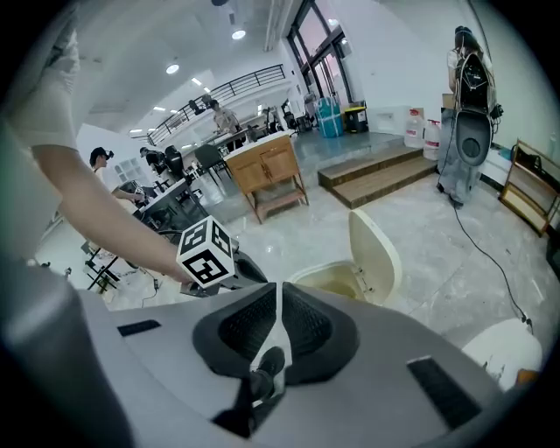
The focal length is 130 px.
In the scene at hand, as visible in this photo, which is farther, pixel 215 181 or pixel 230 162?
pixel 215 181

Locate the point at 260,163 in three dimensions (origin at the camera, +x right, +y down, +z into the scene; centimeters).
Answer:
(-18.6, -49.0, 107.4)

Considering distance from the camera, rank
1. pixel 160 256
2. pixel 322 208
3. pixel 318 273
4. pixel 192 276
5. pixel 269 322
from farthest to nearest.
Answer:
pixel 322 208, pixel 318 273, pixel 160 256, pixel 192 276, pixel 269 322

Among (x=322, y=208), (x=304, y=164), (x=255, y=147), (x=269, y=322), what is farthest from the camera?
(x=304, y=164)

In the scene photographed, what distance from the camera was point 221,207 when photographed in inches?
65.43

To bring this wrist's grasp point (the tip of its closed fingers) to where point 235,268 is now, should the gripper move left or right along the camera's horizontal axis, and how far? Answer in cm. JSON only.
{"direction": "left", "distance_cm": 8.2}

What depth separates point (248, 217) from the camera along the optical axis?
5.449ft

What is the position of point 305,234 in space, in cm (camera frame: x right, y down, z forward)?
(20.2, 11.5, 111.8)

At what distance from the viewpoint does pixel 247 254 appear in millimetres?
1169

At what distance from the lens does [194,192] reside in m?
2.563

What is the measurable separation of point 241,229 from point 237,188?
2.165ft

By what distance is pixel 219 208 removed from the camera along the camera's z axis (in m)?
1.663

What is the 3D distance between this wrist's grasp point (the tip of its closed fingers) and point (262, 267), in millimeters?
964

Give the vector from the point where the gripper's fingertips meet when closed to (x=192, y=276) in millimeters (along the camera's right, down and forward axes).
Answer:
(-126, 29, 60)

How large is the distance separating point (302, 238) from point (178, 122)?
325.43 inches

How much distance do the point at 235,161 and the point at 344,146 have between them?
166.6 centimetres

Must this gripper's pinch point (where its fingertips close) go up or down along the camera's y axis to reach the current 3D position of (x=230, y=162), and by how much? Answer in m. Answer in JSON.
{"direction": "up", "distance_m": 0.541}

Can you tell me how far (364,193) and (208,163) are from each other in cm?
251.7

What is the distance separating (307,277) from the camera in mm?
429

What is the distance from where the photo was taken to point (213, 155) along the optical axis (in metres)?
2.124

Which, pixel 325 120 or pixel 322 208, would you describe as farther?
pixel 325 120

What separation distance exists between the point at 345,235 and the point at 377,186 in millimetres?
640

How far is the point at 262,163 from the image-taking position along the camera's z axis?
3.533ft

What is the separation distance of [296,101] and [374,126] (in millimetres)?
4858

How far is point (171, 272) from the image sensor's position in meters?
0.197

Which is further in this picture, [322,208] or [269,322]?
[322,208]

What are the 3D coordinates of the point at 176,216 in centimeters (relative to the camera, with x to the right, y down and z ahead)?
(-136.8, -5.2, 145.5)
